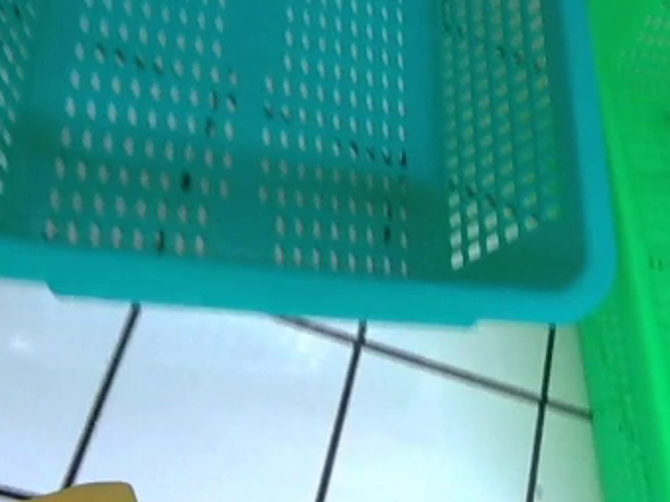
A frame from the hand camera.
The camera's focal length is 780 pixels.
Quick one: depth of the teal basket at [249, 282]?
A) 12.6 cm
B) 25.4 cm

B) 25.4 cm

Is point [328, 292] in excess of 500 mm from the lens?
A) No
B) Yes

A) No

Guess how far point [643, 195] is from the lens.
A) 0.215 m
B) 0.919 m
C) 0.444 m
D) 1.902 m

C) 0.444 m

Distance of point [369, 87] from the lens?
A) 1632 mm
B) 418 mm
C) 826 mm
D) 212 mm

B) 418 mm

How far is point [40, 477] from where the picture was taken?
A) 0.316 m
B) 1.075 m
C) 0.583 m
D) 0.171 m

A) 0.316 m

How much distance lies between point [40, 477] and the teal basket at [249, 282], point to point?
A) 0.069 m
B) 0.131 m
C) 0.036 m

B) 0.131 m

